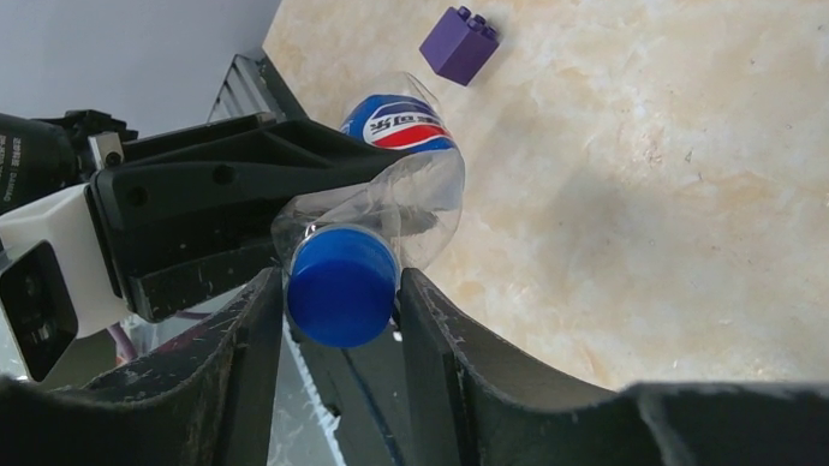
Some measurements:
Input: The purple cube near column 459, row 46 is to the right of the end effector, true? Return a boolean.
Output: true
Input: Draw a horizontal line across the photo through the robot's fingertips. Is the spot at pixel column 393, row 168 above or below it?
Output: In the photo, the spot at pixel column 393, row 168 is above the robot's fingertips.
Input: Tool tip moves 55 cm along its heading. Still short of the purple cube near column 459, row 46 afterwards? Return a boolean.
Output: false
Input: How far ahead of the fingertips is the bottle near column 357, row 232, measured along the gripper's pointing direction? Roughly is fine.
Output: The bottle near column 357, row 232: 1 cm.
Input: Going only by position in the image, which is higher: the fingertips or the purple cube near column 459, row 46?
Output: In the image, the purple cube near column 459, row 46 appears higher than the fingertips.
